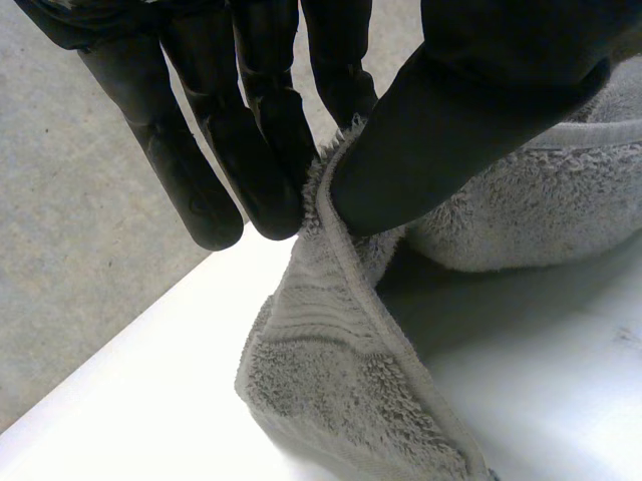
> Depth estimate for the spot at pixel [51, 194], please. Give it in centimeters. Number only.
61.6
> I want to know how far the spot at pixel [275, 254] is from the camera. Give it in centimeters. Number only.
54.3
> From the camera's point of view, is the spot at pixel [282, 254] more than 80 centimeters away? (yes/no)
no
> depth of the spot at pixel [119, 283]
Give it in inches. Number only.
26.6
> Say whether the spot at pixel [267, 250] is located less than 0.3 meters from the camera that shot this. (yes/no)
no
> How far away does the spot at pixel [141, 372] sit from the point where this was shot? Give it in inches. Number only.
19.2
